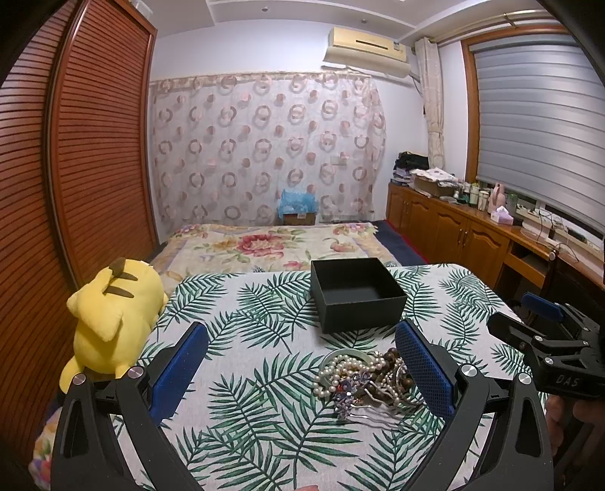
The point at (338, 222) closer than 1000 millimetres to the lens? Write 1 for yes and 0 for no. 0
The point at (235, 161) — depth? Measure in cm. 195.3 centimetres
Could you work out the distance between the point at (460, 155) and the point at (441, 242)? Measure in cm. 90.9 centimetres
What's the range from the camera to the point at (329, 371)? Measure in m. 0.255 metres
